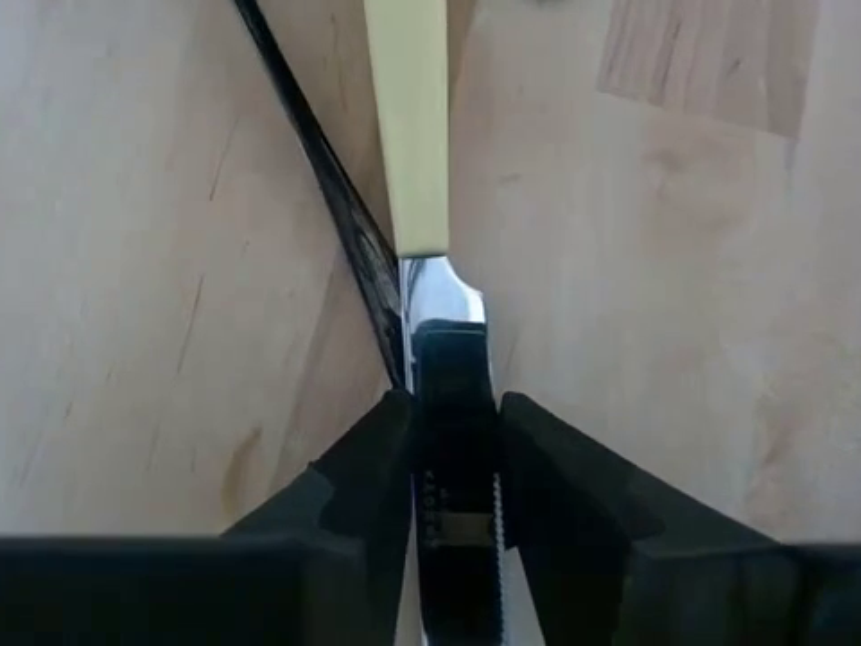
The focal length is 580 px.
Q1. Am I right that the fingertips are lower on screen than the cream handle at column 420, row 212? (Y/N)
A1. Y.

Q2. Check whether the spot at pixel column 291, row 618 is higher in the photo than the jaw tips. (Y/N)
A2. N.

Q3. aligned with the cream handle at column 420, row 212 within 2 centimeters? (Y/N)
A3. N

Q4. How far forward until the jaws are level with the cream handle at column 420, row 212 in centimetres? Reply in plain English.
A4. To be level with the cream handle at column 420, row 212, the gripper must still advance 0.5 centimeters.

